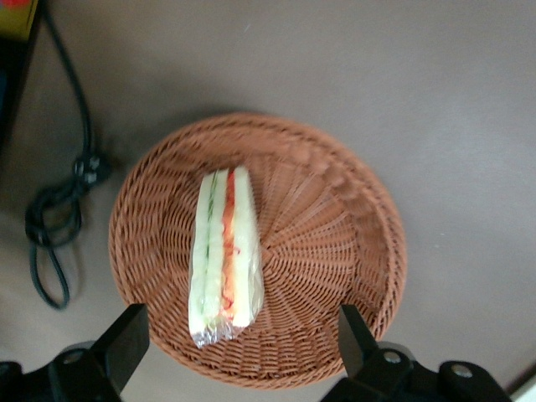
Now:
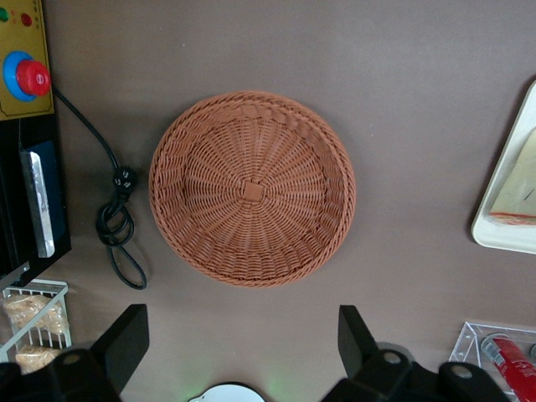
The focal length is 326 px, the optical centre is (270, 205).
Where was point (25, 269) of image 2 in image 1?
out of view
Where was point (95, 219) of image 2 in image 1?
[30, 200]
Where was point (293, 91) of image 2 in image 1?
[364, 151]
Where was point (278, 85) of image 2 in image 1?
[348, 134]
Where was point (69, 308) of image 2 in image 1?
out of view
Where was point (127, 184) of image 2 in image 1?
[91, 177]
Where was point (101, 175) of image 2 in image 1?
[63, 147]
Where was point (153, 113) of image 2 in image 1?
[167, 99]
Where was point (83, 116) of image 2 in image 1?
[69, 62]
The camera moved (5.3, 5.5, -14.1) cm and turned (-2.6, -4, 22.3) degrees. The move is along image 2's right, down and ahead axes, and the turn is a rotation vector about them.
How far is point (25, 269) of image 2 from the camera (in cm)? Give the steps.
Match in image 1: out of view, so can't triangulate
Depth by eye ≈ 45.5 cm
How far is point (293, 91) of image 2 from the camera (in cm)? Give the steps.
Match in image 1: (364, 151)
Lens distortion: small
Corrected for the turn = (364, 151) rotated by (2.6, 4, -22.3) degrees = (358, 98)
Disparity in x = 358 - 293 = 65 px
Pixels from centre = 358 - 270 = 88 px
Depth = (focal length × move right - pixels from centre × move ahead) / disparity = (326 × 5.3 - 88 × (-14.1)) / 65 = (1727.8 - (-1240.8)) / 65 = 2968.6 / 65 = 45.7 cm
